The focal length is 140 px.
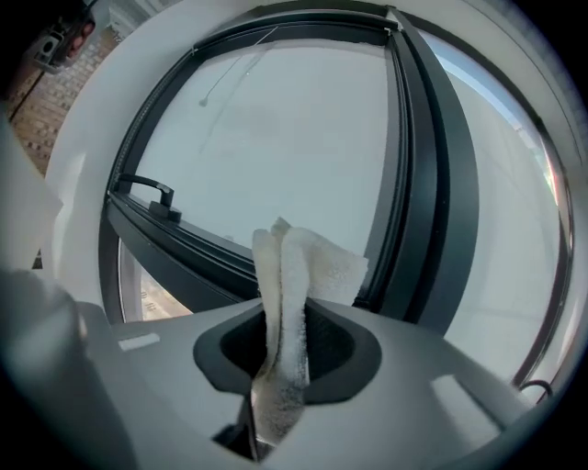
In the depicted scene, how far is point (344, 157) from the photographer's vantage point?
0.623 feet

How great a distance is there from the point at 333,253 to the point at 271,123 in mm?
259

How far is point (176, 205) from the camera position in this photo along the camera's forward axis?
0.26 m

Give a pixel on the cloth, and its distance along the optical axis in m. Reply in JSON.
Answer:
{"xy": [294, 275], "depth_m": 0.100}

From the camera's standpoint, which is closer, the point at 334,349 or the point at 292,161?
the point at 334,349

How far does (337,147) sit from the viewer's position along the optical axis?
19.3cm

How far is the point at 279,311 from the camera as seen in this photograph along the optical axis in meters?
0.10

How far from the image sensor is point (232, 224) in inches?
8.84

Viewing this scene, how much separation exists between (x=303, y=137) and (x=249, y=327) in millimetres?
258

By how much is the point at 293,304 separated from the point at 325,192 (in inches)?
6.11

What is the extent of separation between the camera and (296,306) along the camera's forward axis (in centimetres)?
9.7

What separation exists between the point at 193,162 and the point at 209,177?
0.07m

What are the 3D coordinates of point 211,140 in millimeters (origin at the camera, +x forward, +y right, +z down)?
(243, -178, -200)

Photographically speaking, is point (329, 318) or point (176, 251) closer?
point (329, 318)

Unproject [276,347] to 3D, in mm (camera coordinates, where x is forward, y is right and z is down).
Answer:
(94, -14, 94)

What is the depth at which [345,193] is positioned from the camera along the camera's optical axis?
18.7cm

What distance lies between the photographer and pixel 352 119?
0.627 feet

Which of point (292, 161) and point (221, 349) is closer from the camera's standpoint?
point (221, 349)
